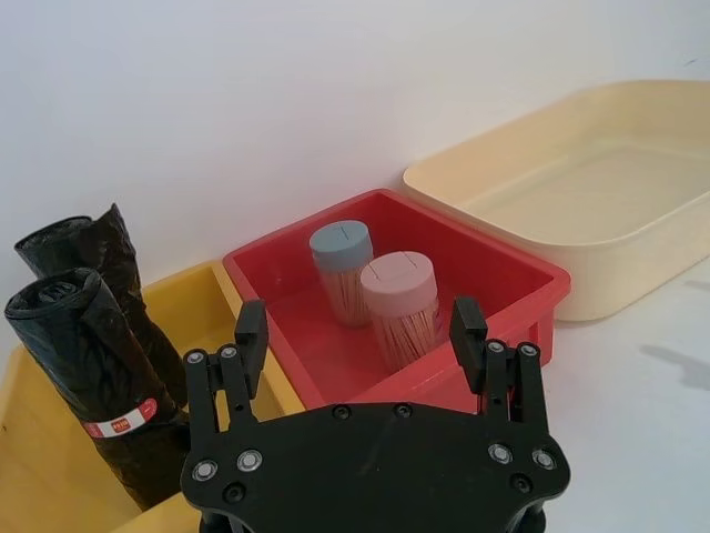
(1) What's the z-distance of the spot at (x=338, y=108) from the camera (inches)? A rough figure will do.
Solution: Its depth is about 17in.
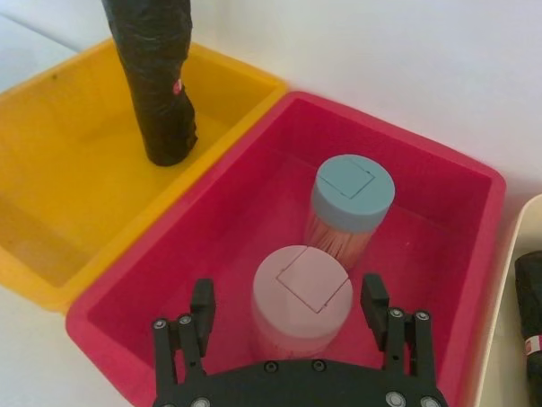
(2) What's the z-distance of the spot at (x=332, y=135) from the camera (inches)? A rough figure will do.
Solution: Its depth is about 12in.
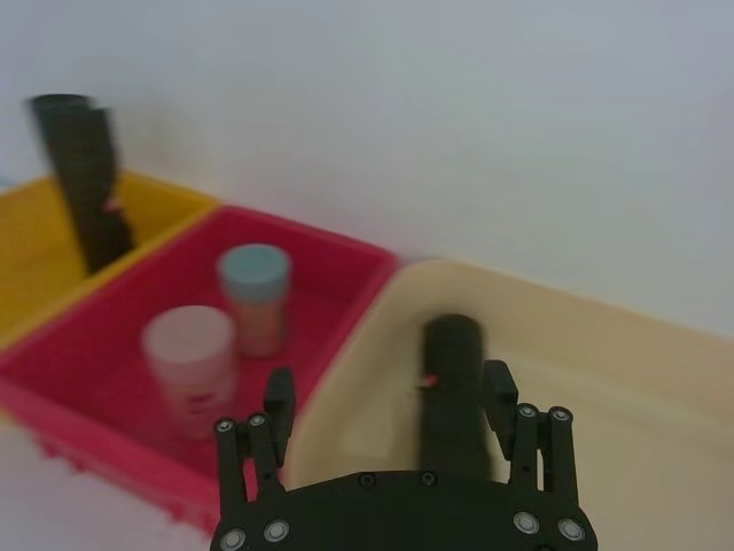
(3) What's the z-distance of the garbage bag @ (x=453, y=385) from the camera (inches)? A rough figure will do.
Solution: Its depth is about 13in.
